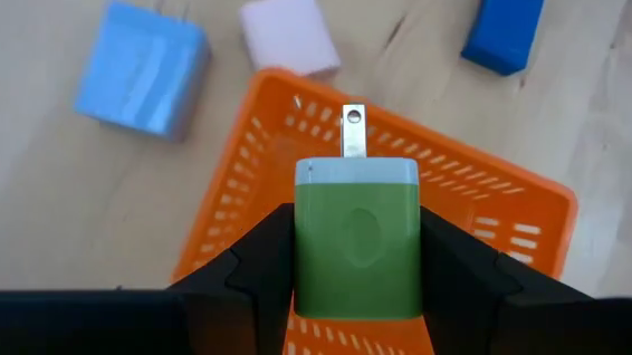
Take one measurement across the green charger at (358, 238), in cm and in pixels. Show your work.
Real size ≈ 5.7 cm
Endpoints: (358, 104), (358, 318)
Apparent size = 318 − 104 = 214 px
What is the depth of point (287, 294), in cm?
8.6
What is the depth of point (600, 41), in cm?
23.9
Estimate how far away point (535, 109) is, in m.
0.226
